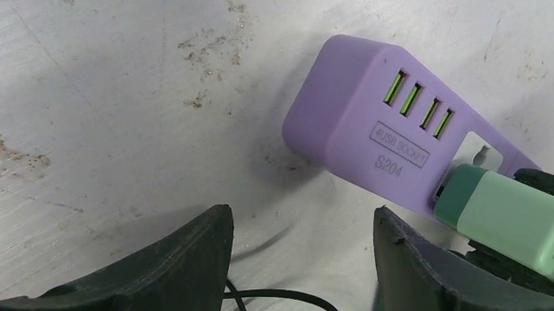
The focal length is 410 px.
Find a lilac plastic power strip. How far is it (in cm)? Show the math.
Location: (380, 124)
Edge pixels: (378, 194), (443, 83)
Size in the image = sqrt((443 - 378)^2 + (194 - 83)^2) = 129 px
Real size: about 4.7 cm
Depth = focal length * real size / size in the image = 410 * 4.7 / 129 = 14.9 cm
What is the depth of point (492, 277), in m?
0.082
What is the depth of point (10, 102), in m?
0.110
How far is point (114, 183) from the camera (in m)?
0.132
